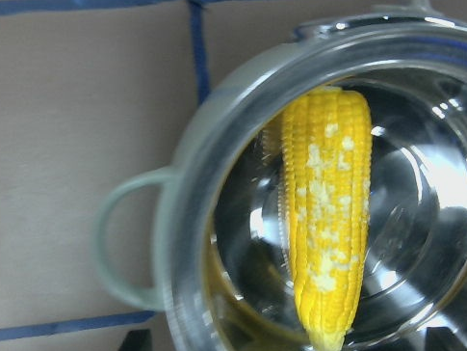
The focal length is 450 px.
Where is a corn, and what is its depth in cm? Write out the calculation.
Position in the image: (327, 122)
Endpoints: (287, 225), (368, 222)
Size in pixels = sqrt((368 - 287)**2 + (225 - 222)**2) = 81 px
Physical size ~ 5.2 cm
Depth = focal length * physical size / size in pixels = 450 * 5.2 / 81 = 28.9 cm
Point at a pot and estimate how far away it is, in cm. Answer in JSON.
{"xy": [460, 260], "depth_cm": 34.3}
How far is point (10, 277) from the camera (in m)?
0.368
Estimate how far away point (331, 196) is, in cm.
27.6
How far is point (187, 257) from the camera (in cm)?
22.5
